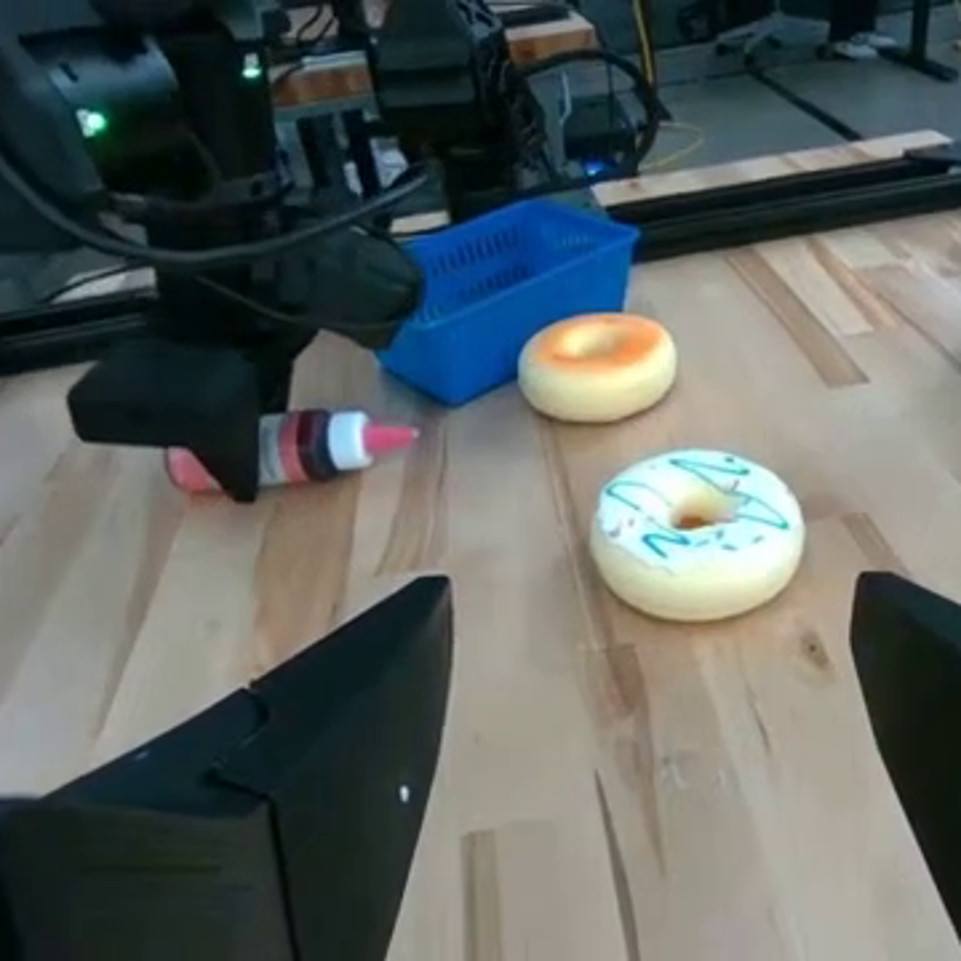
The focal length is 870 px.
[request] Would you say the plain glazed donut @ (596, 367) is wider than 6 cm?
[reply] yes
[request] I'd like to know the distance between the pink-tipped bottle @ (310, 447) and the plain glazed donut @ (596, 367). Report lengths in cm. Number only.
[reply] 14.4
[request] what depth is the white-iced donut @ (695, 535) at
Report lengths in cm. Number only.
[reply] 31.8
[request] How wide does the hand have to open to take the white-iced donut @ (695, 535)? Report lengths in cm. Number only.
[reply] 7.9
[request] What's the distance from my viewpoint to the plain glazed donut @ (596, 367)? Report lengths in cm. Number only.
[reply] 43.3
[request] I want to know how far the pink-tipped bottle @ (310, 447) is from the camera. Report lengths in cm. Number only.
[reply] 42.1
